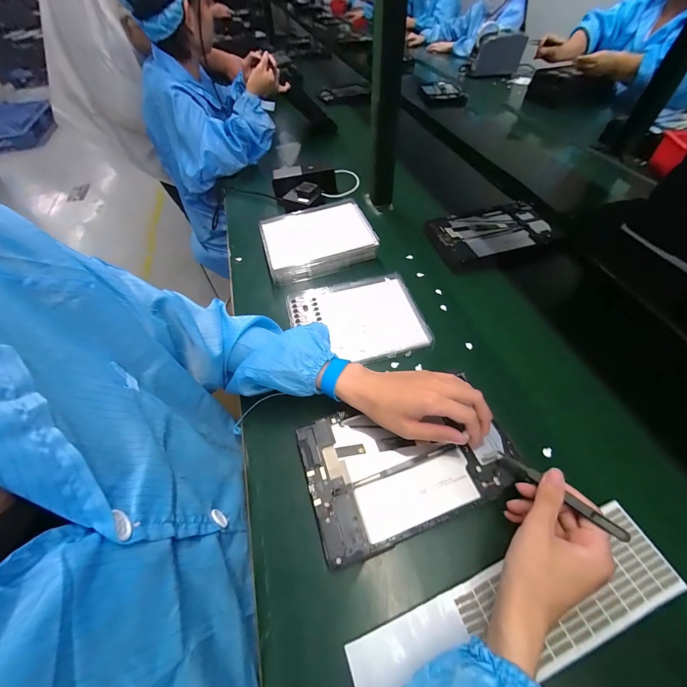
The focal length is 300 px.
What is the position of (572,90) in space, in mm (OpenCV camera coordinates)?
(815, -902, 1042)

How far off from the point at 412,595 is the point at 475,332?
1.157 feet

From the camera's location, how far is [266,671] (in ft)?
0.917

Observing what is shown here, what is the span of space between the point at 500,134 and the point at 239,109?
1.010 m

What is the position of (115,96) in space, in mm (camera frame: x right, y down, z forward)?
(-784, -852, 1028)

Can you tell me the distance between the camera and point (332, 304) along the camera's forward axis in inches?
20.87

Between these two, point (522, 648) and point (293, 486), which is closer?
point (522, 648)

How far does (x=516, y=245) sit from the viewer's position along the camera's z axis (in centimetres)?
58.4

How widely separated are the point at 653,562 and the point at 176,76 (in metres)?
1.308

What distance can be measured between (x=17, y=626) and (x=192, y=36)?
1143 millimetres

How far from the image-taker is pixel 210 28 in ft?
2.622

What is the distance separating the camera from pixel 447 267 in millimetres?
583

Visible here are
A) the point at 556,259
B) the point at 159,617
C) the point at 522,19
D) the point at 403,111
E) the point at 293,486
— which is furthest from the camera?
the point at 522,19

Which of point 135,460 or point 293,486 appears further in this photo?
point 293,486

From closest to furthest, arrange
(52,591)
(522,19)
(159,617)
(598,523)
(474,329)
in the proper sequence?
(52,591) < (159,617) < (598,523) < (474,329) < (522,19)

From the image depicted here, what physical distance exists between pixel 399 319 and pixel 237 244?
0.412m

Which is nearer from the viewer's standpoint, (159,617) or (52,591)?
(52,591)

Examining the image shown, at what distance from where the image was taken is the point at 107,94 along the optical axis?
1020mm

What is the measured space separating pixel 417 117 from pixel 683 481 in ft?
4.217

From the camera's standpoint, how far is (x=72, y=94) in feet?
3.306

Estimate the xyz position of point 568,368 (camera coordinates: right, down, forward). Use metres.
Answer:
(0.332, 0.036, 0.439)

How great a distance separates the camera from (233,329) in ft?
1.280

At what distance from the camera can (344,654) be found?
283 mm
